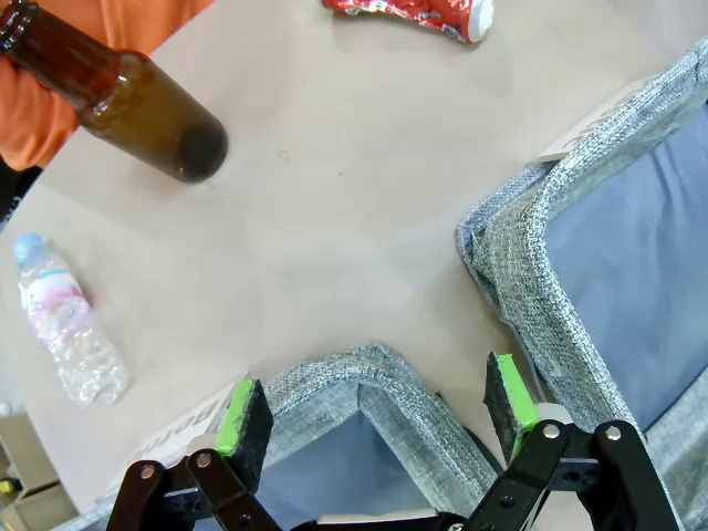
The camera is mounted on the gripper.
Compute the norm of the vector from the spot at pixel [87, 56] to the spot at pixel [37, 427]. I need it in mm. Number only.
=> 355
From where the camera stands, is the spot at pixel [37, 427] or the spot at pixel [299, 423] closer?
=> spot at pixel [299, 423]
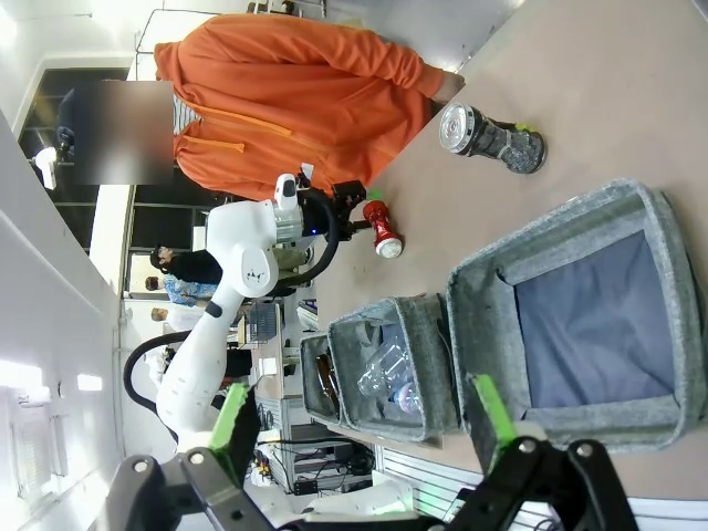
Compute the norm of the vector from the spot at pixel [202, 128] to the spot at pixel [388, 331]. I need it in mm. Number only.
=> 616
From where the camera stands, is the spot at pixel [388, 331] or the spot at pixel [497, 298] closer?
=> spot at pixel [497, 298]
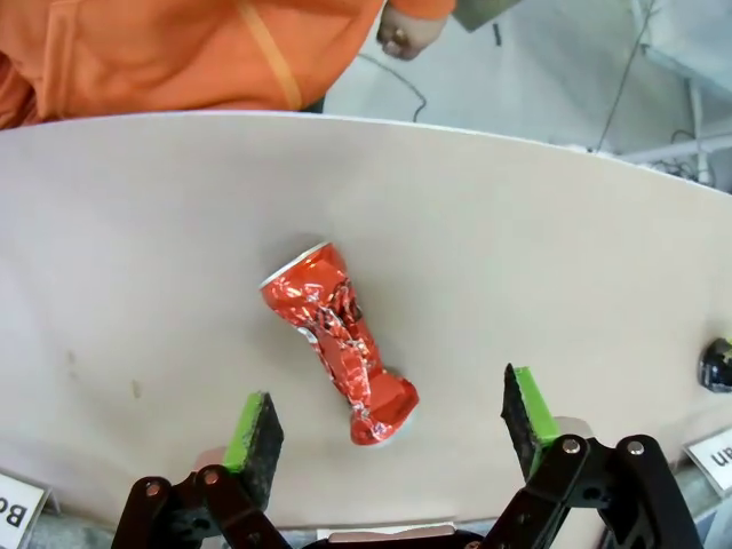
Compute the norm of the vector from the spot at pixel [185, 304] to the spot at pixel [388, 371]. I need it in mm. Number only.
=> 142
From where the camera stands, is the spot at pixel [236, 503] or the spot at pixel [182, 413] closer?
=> spot at pixel [236, 503]
